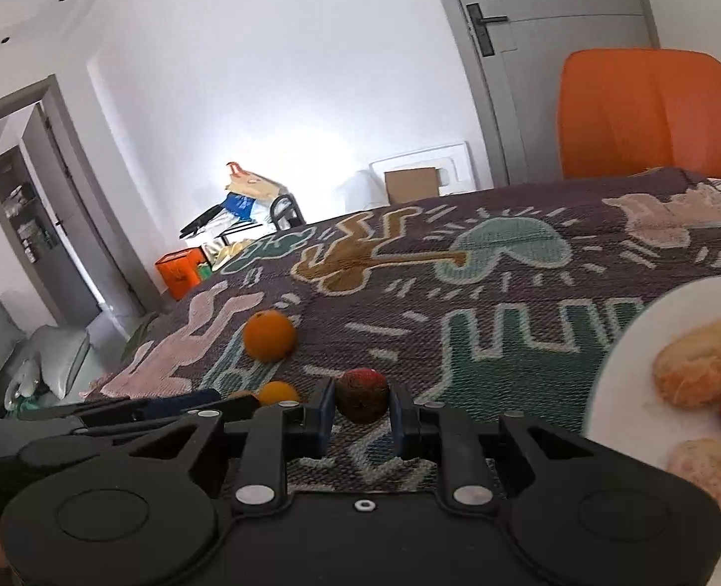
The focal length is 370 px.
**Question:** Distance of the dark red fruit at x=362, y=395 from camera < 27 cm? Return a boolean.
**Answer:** true

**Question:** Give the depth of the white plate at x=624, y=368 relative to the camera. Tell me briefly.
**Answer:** I'd estimate 12.6 cm.

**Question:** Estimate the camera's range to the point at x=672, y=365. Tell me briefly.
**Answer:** 12.4 cm from the camera.

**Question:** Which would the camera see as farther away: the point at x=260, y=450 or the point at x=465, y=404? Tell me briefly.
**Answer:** The more distant is the point at x=465, y=404.

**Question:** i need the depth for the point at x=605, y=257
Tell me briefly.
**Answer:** I'd estimate 23.6 cm.

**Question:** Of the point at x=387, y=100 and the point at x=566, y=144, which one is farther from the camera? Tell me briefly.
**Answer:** The point at x=387, y=100, I'd say.

